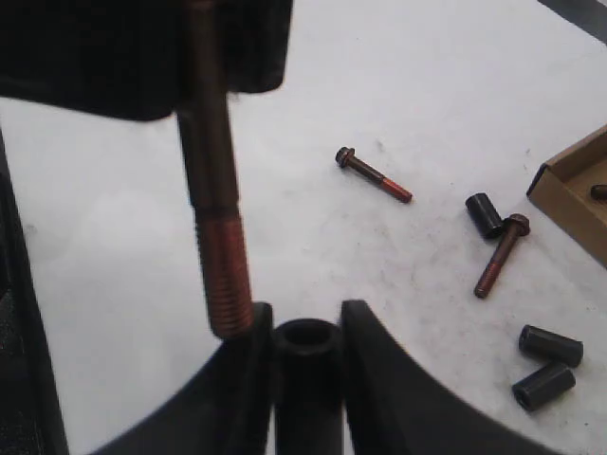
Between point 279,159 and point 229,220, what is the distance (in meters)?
0.337

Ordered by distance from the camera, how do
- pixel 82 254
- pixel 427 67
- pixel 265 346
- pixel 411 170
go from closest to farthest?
pixel 265 346, pixel 82 254, pixel 411 170, pixel 427 67

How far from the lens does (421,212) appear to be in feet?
1.255

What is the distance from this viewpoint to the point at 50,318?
0.337 metres

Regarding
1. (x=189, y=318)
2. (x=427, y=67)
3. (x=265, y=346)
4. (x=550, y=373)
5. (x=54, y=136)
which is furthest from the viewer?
(x=427, y=67)

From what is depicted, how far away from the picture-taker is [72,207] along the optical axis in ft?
1.298

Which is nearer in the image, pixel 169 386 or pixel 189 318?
pixel 169 386

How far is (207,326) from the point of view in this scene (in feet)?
1.083

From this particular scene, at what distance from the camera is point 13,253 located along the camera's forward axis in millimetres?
365

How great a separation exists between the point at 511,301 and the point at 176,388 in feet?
0.784

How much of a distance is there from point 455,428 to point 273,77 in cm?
6.8

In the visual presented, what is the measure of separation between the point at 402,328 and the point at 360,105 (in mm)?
229

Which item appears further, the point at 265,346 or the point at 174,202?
the point at 174,202

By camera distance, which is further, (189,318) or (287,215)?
(287,215)

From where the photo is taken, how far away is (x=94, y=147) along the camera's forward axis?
1.431 ft

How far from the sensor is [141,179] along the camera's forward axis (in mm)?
411

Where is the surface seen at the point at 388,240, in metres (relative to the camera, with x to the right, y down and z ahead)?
(0.067, 0.026, 0.368)

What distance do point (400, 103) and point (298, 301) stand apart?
0.232m

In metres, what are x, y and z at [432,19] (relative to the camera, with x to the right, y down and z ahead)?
(0.148, -0.217, 0.539)

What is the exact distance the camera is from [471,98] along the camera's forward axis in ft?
1.512

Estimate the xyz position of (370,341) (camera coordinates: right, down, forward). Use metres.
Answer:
(0.013, 0.027, 0.094)

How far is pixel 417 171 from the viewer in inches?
16.07

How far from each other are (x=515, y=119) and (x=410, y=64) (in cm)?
12.2
